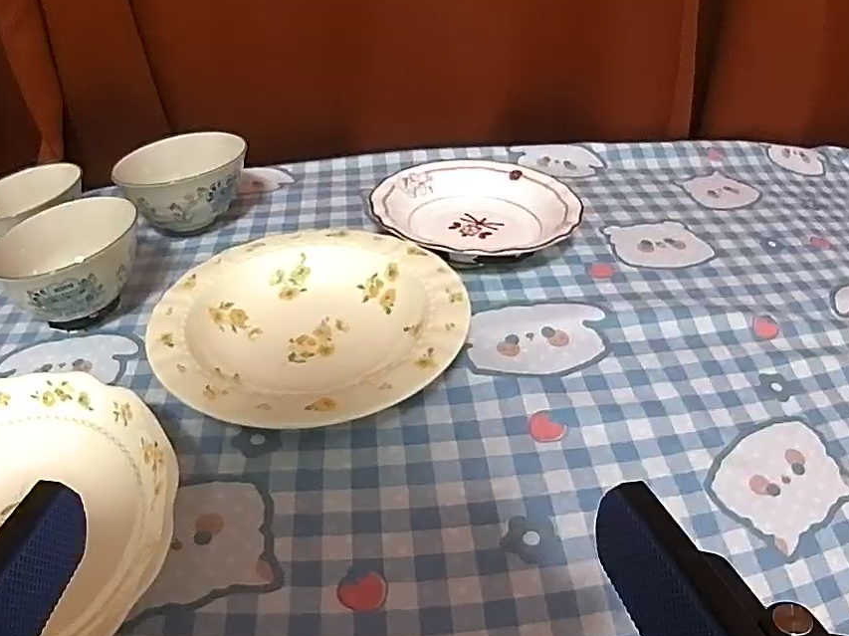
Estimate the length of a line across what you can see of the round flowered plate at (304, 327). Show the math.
Physical size: about 19.9 cm
Edge pixels: (147, 351), (468, 307)
Size in pixels = sqrt((468 - 147)^2 + (351 - 307)^2) = 324 px
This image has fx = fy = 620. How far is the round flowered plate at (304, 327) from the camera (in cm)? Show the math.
Distance = focal length * physical size / size in pixels = 620 * 19.9 / 324 = 38.1 cm
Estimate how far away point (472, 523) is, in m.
0.286
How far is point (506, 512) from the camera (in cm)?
28.9
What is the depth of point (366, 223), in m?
0.546
